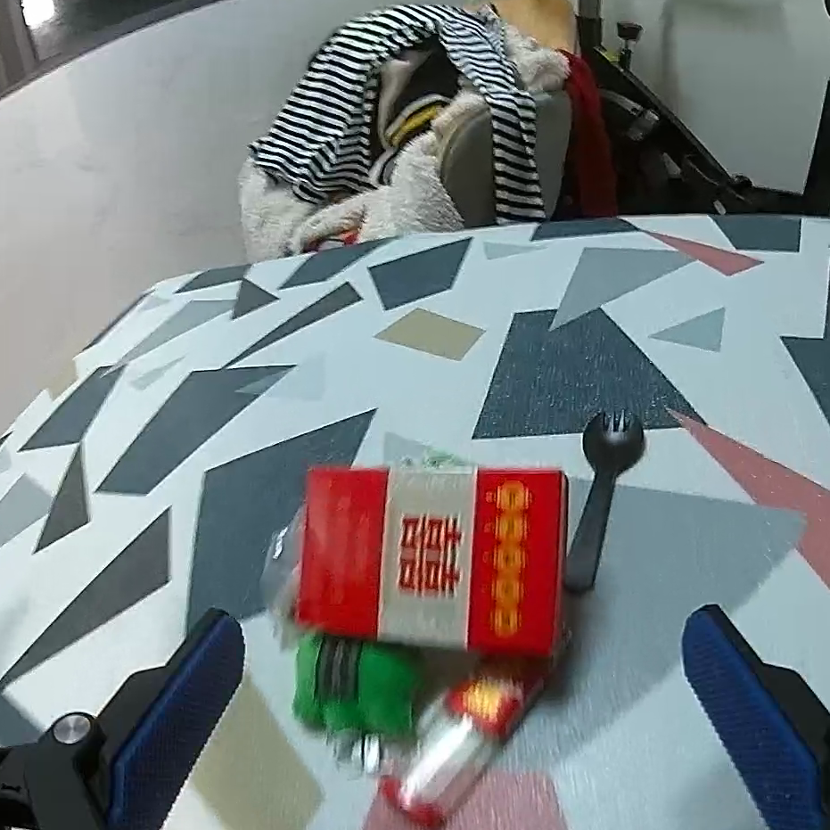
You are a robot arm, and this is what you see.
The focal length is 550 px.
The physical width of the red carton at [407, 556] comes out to 6 centimetres.
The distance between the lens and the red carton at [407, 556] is 17 centimetres.
